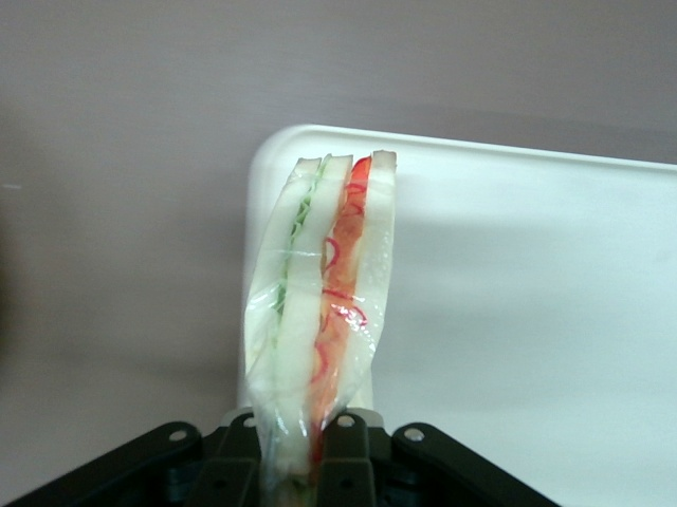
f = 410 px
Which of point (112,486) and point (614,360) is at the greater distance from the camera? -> Point (614,360)
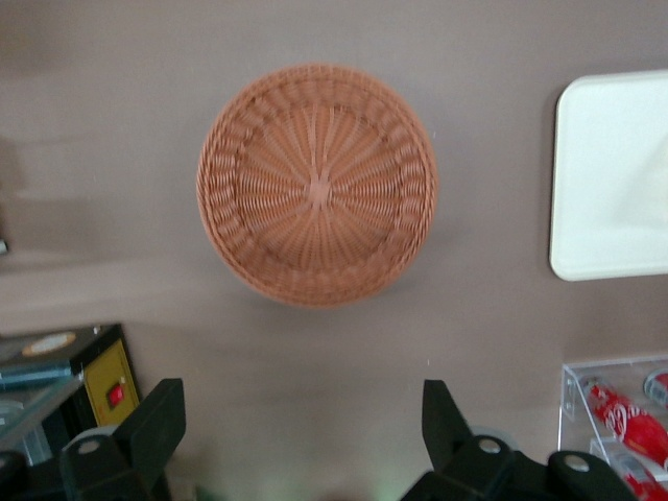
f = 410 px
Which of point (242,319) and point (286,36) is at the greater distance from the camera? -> Point (242,319)
